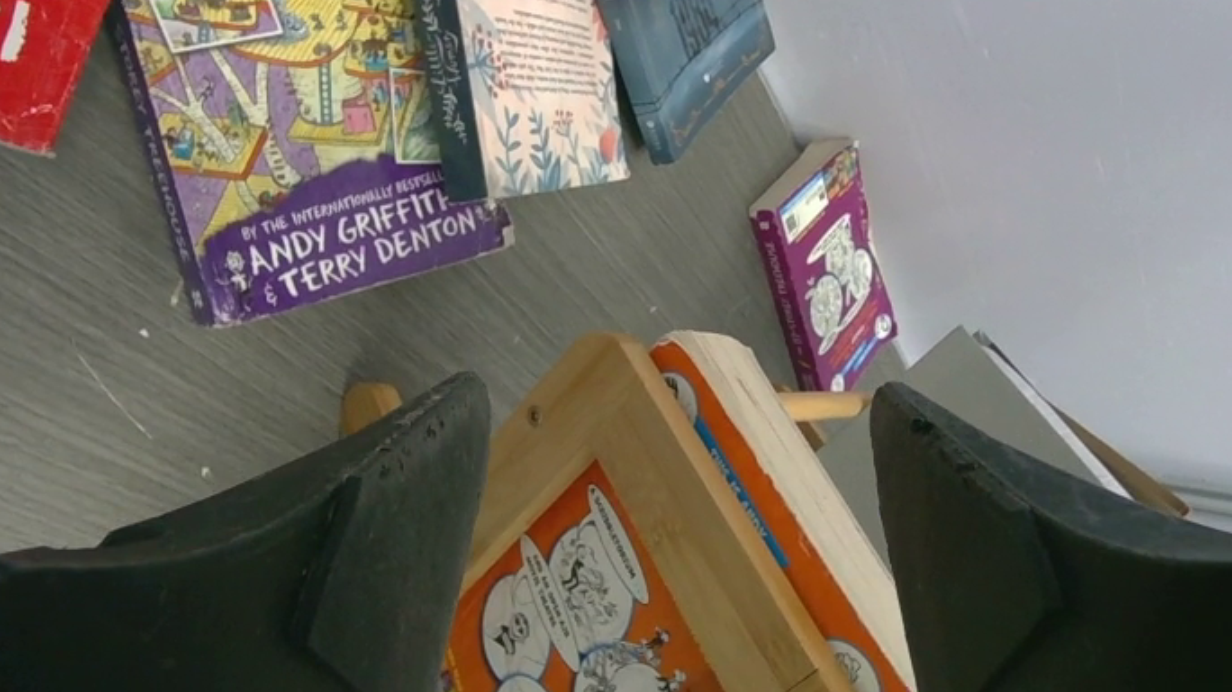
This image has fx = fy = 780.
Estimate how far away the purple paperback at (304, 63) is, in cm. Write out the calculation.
Real span ≈ 10.6 cm
Edges: (138, 111), (415, 32)
Span in pixels = √((415 − 138)² + (111 − 32)²) = 288 px
Distance from the camera = focal length × real span ÷ span in pixels = 780 × 10.6 ÷ 288 = 28.7 cm
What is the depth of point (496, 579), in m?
0.29
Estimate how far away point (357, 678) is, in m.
0.09
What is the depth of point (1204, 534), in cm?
7.1
